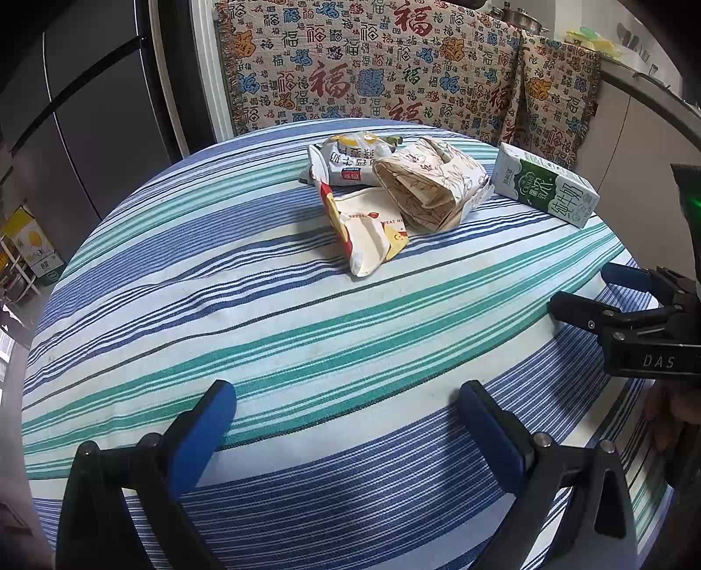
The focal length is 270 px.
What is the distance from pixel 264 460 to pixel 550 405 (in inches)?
5.54

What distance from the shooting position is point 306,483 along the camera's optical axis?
0.088 meters

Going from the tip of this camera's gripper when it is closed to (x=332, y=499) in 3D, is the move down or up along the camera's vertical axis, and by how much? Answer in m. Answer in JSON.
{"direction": "down", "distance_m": 0.043}

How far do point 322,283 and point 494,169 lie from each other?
0.213 meters

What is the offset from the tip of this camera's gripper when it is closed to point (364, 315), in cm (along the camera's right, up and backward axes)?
(1.0, 2.7, -0.7)

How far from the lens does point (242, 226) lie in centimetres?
18.5

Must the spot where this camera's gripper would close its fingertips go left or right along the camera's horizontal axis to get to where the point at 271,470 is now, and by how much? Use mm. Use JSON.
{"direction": "left", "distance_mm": 30}

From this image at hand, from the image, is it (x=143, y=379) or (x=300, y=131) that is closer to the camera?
(x=143, y=379)

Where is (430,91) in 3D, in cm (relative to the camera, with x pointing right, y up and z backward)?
(27.0, 66.7, -63.3)

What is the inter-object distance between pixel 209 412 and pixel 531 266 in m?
0.211

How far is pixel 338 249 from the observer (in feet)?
0.547

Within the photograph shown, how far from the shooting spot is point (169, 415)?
0.102m

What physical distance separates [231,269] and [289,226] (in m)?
0.052

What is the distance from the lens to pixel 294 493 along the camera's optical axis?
3.37 inches

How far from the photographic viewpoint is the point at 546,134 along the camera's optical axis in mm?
560

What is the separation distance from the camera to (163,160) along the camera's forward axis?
63.2 centimetres

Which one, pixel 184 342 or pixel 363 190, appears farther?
pixel 363 190

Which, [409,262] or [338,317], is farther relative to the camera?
[409,262]

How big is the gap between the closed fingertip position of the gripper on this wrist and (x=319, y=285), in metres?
0.049

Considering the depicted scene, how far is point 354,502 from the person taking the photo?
0.084m

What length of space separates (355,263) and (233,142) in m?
0.316

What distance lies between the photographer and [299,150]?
0.903 feet

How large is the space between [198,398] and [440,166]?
0.199 m

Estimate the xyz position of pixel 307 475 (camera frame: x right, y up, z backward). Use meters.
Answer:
(-0.015, -0.070, -0.091)

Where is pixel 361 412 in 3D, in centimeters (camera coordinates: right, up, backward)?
(0.7, -4.8, -10.7)

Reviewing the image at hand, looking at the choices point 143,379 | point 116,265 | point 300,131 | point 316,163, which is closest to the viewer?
point 143,379

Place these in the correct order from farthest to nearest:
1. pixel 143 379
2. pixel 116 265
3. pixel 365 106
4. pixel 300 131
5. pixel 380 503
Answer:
pixel 365 106
pixel 300 131
pixel 116 265
pixel 143 379
pixel 380 503
